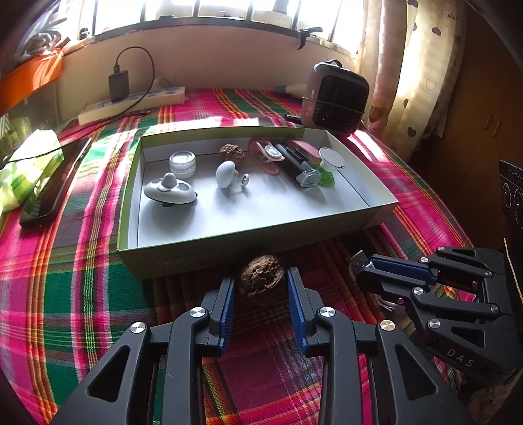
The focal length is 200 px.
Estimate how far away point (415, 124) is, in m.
0.61
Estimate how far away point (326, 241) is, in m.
0.17
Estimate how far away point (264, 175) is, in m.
0.21
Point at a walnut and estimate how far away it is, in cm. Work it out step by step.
Pixel: (229, 152)
Edge pixels: (219, 150), (244, 160)
Size in pixels = sqrt((244 - 219)**2 + (160 - 150)**2) = 27 px
Actual size ~ 2.7 cm
Distance from the camera = focal length * actual size / size in pixels = 200 * 2.7 / 27 = 20.0 cm
